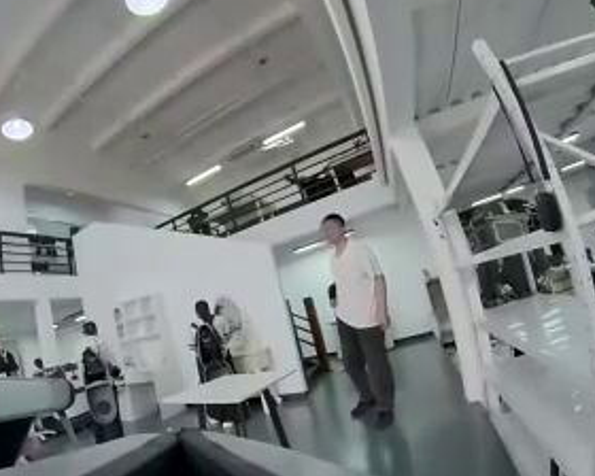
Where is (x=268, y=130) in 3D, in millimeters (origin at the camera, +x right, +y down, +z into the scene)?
(-642, -2747, 8220)

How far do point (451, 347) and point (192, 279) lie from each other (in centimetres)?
400.9

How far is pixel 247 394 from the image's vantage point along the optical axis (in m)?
1.632

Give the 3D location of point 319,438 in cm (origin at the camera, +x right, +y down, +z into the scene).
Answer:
(28.1, 168.7, 252.6)

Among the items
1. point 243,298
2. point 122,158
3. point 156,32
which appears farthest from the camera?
point 122,158

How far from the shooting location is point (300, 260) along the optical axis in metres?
6.017

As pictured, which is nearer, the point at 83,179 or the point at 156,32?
the point at 156,32

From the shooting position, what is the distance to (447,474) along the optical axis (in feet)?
5.335

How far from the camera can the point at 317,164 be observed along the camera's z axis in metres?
5.743

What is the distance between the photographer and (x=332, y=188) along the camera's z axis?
5697mm

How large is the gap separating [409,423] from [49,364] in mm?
5231

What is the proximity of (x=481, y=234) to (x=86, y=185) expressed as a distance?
7.278 m

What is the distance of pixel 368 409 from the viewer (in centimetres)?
296.7

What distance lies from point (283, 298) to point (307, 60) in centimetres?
521.9

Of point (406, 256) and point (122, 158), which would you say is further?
point (122, 158)

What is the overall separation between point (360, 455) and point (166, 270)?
3524 mm

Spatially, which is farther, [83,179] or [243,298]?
[83,179]

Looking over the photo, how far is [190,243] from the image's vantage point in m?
4.391

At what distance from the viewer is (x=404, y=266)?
5.923 m

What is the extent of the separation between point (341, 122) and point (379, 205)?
4075 millimetres

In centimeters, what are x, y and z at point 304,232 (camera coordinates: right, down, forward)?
(12.7, -8.9, 551.5)

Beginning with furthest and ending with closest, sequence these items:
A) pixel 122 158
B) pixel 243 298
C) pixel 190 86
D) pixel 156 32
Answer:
pixel 122 158 → pixel 190 86 → pixel 156 32 → pixel 243 298

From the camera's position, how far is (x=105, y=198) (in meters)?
6.682
